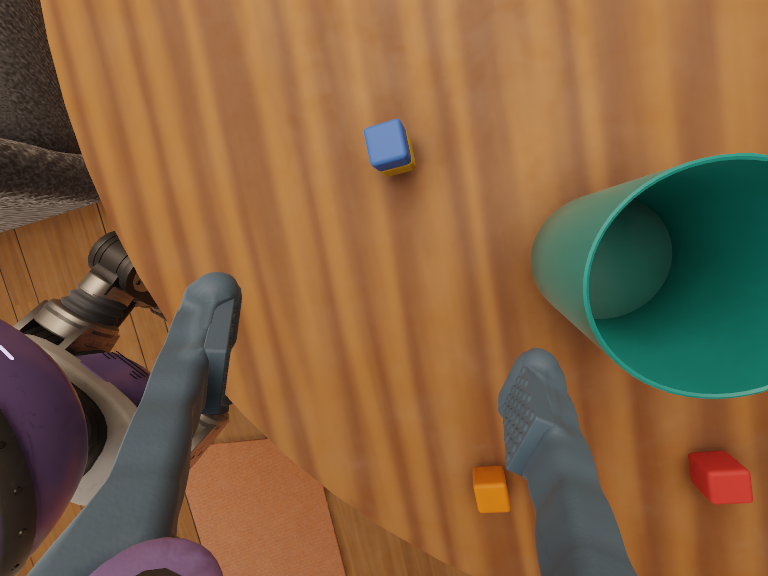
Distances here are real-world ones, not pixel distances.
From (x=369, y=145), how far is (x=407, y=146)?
0.079ft

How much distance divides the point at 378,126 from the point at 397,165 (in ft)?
0.089

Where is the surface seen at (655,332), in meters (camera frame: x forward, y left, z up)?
(0.201, -0.153, -0.025)

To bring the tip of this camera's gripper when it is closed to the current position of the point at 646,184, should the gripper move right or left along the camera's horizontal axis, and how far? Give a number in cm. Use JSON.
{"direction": "right", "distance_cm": 9.7}

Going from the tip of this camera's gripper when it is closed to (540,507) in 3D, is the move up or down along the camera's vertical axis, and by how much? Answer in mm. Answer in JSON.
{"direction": "down", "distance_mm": 35}

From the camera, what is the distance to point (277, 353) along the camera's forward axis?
0.309 meters

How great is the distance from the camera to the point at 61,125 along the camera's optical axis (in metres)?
0.933

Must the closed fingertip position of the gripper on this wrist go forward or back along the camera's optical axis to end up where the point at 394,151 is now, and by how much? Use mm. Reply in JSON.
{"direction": "forward", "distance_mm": 82}

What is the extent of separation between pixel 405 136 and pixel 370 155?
2.6 centimetres

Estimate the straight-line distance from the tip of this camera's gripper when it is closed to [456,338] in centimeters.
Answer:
15.3

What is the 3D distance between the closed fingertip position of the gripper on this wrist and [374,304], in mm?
150

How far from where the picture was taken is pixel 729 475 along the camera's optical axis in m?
0.229

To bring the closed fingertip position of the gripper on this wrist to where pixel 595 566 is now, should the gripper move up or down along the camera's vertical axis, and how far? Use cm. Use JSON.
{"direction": "down", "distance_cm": 3.1}

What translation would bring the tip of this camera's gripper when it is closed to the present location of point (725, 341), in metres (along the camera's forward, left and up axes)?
(0.030, -0.158, -0.004)

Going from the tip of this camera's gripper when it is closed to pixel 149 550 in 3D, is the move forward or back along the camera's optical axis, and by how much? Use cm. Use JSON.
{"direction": "back", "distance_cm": 8.6}

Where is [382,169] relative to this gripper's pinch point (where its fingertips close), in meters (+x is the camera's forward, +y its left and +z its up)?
(0.100, -0.001, 0.098)

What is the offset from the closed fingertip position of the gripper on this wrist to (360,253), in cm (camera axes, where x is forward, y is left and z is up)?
(14.6, 1.7, 4.8)

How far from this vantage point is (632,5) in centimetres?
22.0

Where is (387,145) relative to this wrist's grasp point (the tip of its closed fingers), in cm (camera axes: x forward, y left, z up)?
(8.2, -0.4, 10.7)

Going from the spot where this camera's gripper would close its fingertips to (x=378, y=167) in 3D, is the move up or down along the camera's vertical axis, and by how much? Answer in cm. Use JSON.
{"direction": "up", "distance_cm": 9.7}
